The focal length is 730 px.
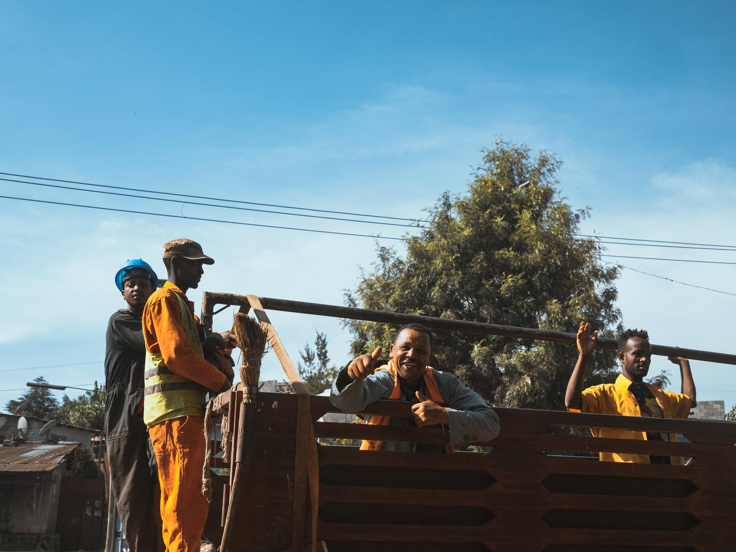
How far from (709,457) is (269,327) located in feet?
8.08

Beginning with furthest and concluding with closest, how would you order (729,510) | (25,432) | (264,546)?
(25,432) → (729,510) → (264,546)

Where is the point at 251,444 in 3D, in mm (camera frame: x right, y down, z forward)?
(-480, 695, 3011)

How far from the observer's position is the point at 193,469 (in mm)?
3417

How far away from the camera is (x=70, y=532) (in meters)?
24.7

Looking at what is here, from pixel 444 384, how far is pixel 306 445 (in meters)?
0.87

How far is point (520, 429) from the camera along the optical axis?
358cm

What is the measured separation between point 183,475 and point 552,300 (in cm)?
1459

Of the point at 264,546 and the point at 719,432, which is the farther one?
the point at 719,432

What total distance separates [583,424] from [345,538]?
52.8 inches

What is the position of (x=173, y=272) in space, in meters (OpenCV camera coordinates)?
(-1.05, -0.02, 3.96)

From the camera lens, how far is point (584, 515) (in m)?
3.66

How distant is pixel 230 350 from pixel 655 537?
8.02 ft

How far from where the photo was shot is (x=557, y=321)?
54.7 ft

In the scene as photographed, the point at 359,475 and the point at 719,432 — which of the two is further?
the point at 719,432

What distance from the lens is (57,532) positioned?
970 inches

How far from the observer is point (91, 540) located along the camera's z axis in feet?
82.5

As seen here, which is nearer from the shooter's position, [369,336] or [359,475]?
[359,475]

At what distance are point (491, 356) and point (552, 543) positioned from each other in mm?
13352

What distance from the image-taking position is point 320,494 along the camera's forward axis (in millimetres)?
3134

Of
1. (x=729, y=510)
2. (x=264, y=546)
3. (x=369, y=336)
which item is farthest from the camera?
(x=369, y=336)

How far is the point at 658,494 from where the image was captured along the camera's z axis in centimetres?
382

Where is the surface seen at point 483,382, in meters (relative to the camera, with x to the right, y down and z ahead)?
(2.69, 2.50, 17.08)
